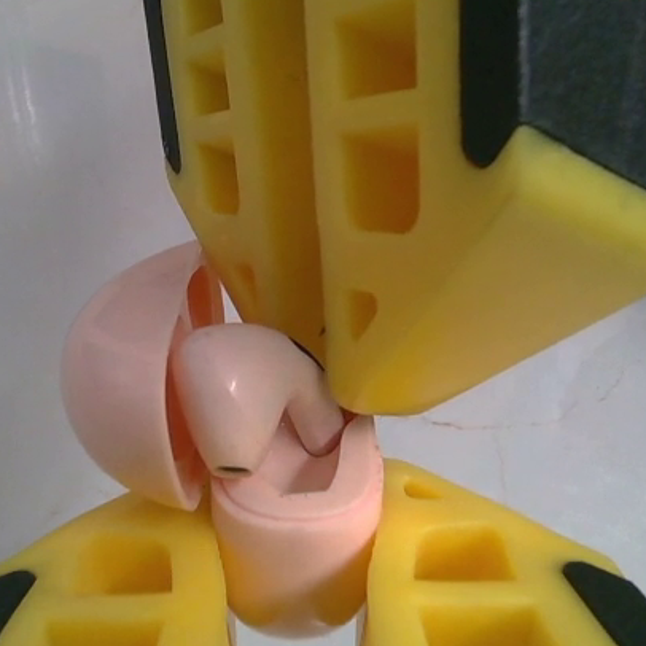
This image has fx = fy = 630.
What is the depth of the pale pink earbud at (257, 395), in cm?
6.7
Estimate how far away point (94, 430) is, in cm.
6.6
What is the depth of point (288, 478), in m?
0.07
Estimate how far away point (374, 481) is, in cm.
6.8
